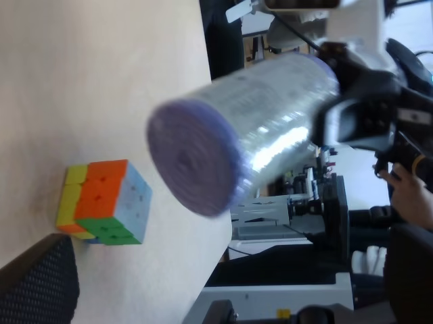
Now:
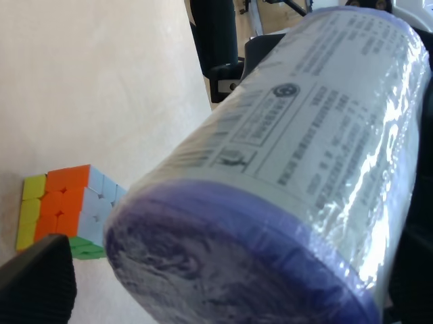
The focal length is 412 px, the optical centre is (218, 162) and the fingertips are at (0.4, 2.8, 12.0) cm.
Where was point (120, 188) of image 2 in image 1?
[148, 187]
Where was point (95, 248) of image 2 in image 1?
[123, 232]
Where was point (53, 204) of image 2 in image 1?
[92, 190]
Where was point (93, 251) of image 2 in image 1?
[121, 236]
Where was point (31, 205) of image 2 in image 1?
[73, 189]
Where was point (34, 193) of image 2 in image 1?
[76, 179]
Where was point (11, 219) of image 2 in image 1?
[54, 199]
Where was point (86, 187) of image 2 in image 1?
[123, 177]
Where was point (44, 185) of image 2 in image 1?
[86, 173]
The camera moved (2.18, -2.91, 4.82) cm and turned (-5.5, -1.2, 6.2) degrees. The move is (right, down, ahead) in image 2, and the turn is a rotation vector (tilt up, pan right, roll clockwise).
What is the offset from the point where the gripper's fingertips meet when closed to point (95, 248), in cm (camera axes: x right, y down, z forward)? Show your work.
Same point in image 1: (123, 232)
Lens distortion: small
Corrected for the turn = (123, 232) rotated by (5.5, 1.2, -6.2) degrees = (139, 201)
Shift in y = 201 - 248 = -47 px
Pixels from centre = 201 - 162 = 39 px
Depth = (focal length × move down - pixels from centre × move ahead) / shift = (412 × (-2.91) - 39 × 4.82) / (-47) = (-1198.92 - 187.98) / (-47) = -1386.9 / (-47) = 29.5 cm
Right of the camera = (x - centre x) × depth / focal length = (95 - 218) × 29.5 / 412 = -8.8 cm
Down from the camera = (y - centre y) × depth / focal length = (248 - 162) × 29.5 / 412 = 6.2 cm
From the fingertips = (right, down, depth) - fingertips = (-8.8, 6.2, 29.5) - (0.4, 2.8, 12.0) = (-9.2, 3.4, 17.5) cm
Between the fingers? no
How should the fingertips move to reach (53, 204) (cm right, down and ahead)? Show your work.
Same point in image 1: (92, 190)
Lens distortion: small
Corrected for the turn = (92, 190) rotated by (5.5, 1.2, -6.2) degrees = (103, 163)
Shift in x = 103 - 53 = 50 px
Pixels from centre = 103 - 218 = -115 px
Depth = (focal length × move right - pixels from centre × move ahead) / shift = (412 × 2.18 - (-115) × 4.82) / 50 = (898.16 - (-554.3)) / 50 = 1452.46 / 50 = 29.0 cm
Right of the camera = (x - centre x) × depth / focal length = (53 - 218) × 29.0 / 412 = -11.6 cm
Down from the camera = (y - centre y) × depth / focal length = (204 - 162) × 29.0 / 412 = 3.0 cm
From the fingertips = (right, down, depth) - fingertips = (-11.6, 3.0, 29.0) - (0.4, 2.8, 12.0) = (-12.0, 0.2, 17.0) cm
Between the fingers? no
